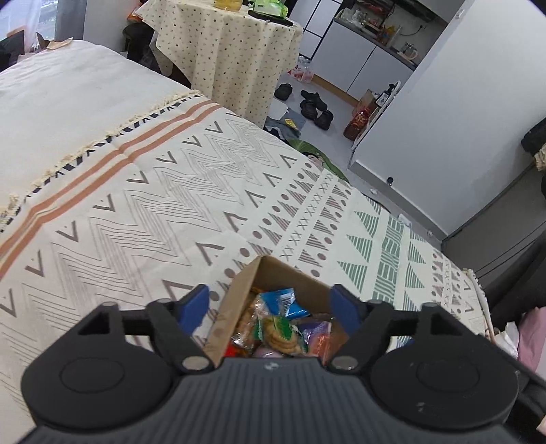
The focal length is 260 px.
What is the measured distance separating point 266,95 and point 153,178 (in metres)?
0.57

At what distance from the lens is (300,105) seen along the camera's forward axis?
1.80 meters

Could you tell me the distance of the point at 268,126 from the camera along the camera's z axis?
143.4 cm

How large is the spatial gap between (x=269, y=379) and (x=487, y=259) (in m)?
1.58

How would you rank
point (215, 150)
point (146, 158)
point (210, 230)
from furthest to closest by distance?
1. point (215, 150)
2. point (146, 158)
3. point (210, 230)

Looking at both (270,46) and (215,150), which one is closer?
(215,150)

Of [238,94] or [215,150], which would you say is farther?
[238,94]

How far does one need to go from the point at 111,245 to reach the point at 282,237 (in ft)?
0.95

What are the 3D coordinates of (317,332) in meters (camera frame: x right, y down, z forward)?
(0.062, 0.139, 0.313)

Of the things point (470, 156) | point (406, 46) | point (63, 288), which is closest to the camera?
point (63, 288)

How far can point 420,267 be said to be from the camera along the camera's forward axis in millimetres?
552

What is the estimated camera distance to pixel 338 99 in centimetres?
222.0

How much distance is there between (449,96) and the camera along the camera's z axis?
0.99 m

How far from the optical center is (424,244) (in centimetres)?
61.3

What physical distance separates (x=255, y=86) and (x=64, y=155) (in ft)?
2.10

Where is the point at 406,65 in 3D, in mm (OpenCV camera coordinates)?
(1291, -1533, 1780)

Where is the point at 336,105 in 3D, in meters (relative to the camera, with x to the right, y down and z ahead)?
(0.617, -1.133, 2.109)

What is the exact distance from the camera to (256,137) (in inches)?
23.60

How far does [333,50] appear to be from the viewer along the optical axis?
6.542ft

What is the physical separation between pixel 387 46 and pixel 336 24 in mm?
644

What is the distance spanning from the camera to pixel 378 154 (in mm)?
1447

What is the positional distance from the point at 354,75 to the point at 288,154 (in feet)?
6.98

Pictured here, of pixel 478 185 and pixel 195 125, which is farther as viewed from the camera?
pixel 478 185
